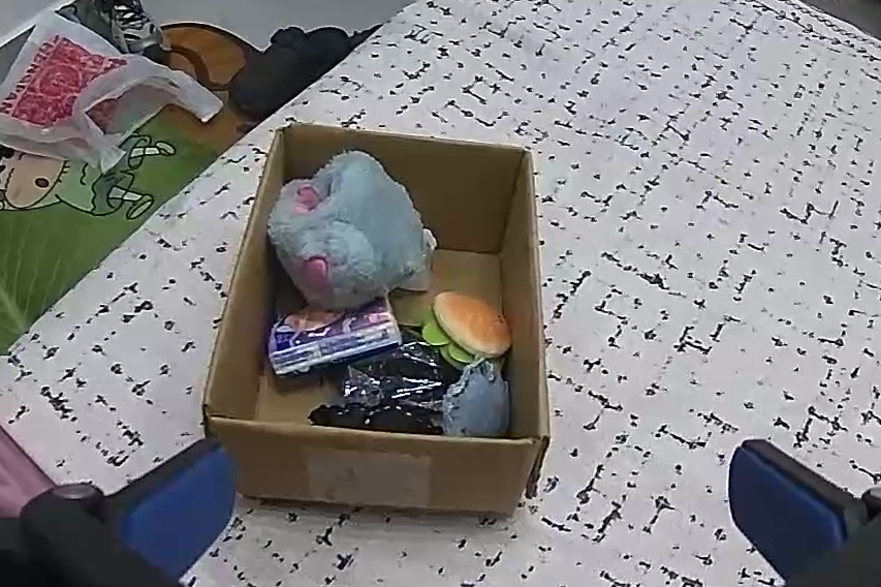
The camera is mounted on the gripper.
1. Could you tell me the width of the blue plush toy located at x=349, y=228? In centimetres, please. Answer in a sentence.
The width of the blue plush toy located at x=349, y=228 is 7.9 centimetres.
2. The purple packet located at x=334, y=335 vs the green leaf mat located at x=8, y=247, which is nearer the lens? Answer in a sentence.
Comparing how far the purple packet located at x=334, y=335 and the green leaf mat located at x=8, y=247 are from the camera, the nearer is the purple packet.
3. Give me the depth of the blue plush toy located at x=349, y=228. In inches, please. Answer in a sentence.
The range from the camera to the blue plush toy located at x=349, y=228 is 15.1 inches.
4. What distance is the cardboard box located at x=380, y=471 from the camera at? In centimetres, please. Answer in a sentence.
The camera is separated from the cardboard box located at x=380, y=471 by 33.4 centimetres.
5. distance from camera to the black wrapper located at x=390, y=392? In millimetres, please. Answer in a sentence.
Measured from the camera, the black wrapper located at x=390, y=392 is 395 millimetres away.
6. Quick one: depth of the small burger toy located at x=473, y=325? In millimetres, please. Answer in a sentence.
The estimated depth of the small burger toy located at x=473, y=325 from the camera is 411 millimetres.
